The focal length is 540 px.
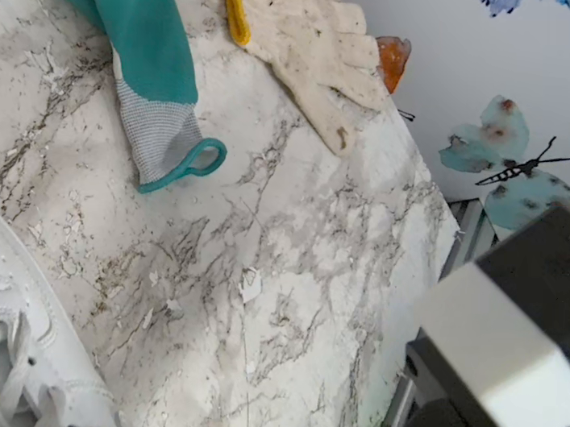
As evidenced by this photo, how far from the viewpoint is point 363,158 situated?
20.82 inches

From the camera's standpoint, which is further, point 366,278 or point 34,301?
point 366,278

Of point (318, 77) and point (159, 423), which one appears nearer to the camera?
point (159, 423)

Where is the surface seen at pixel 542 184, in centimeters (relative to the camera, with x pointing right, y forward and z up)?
(24.4, 65.8, 3.4)

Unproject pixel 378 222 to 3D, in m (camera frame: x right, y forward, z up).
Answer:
(0.073, 0.525, -0.005)

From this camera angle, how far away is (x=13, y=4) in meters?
0.264

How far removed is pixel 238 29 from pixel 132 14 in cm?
12.9

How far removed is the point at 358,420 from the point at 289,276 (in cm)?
11.2

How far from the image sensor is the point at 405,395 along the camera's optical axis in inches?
19.55

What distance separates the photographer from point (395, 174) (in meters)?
0.568

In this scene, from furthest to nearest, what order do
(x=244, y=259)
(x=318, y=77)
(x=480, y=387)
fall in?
(x=318, y=77)
(x=244, y=259)
(x=480, y=387)

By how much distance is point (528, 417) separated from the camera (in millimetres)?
152

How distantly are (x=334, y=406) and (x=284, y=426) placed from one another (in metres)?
0.057

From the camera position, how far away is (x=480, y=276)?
160mm

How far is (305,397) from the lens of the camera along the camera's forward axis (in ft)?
1.327

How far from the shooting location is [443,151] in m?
0.680

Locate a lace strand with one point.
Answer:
(46, 412)

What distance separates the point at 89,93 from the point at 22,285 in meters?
0.141
